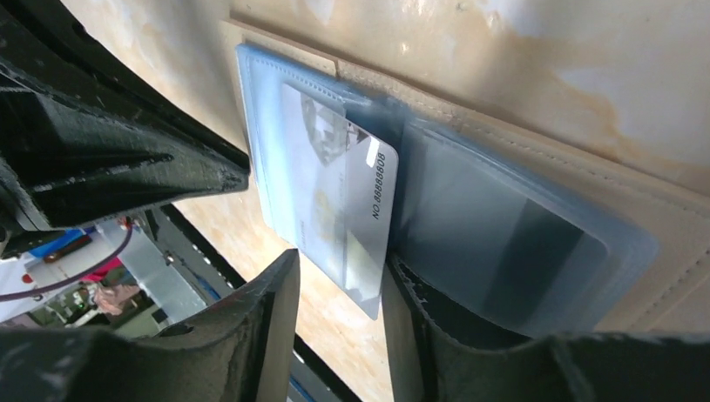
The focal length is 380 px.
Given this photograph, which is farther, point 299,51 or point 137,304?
point 137,304

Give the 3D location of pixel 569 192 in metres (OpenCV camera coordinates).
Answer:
(0.052, -0.002, 0.091)

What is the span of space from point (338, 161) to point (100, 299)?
351.1cm

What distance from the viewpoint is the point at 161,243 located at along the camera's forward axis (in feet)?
1.424

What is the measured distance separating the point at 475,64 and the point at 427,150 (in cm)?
2.8

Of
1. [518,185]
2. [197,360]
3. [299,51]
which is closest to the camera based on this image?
[197,360]

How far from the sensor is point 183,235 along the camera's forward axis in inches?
14.49

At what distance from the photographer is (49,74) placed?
0.373 ft

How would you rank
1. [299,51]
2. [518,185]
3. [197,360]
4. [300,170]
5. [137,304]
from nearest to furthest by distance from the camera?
[197,360], [518,185], [299,51], [300,170], [137,304]

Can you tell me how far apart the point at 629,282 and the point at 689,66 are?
0.051m

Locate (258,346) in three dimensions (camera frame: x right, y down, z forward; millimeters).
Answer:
(-19, 29, 75)

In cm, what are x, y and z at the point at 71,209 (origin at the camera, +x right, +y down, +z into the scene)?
(-11.6, 0.3, 15.1)

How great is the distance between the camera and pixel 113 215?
0.158 meters

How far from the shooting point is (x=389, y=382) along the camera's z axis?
0.721ft

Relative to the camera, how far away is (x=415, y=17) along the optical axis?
0.094 metres

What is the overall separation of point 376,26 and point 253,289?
7.8 centimetres

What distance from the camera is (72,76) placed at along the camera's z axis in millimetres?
121

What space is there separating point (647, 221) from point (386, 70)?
0.243 ft

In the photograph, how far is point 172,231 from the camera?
1.272 ft

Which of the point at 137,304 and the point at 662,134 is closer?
the point at 662,134

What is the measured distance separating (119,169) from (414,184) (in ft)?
0.374

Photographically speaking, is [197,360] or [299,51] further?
[299,51]

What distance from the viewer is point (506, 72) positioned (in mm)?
86
